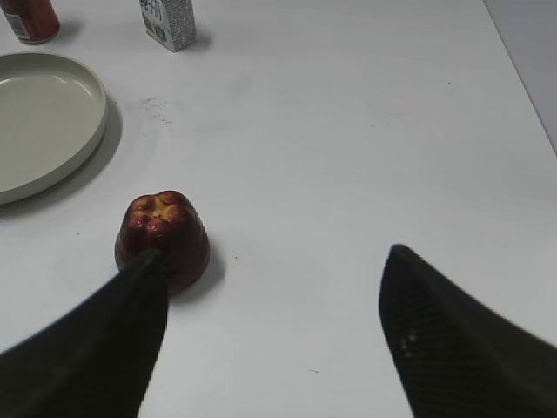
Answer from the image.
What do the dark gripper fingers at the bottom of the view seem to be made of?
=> Black plastic or rubber
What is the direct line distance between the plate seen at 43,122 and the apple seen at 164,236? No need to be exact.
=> roughly 27cm
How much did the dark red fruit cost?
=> I can't tell its price from the photo.
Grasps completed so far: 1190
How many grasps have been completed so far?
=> So far, 1190 grasps have been completed.
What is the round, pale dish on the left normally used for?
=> It is normally used for holding or serving food.
